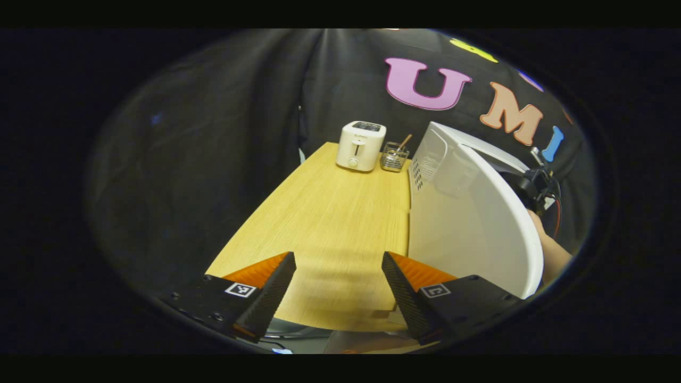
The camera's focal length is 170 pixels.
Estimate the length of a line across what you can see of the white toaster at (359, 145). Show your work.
Actual span ≈ 12.3 cm
Endpoints: (339, 140), (380, 150)
Span in pixels = √((380 − 339)² + (150 − 140)²) = 42 px
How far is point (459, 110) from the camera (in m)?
0.435
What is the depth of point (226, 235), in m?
0.504
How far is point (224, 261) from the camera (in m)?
0.227
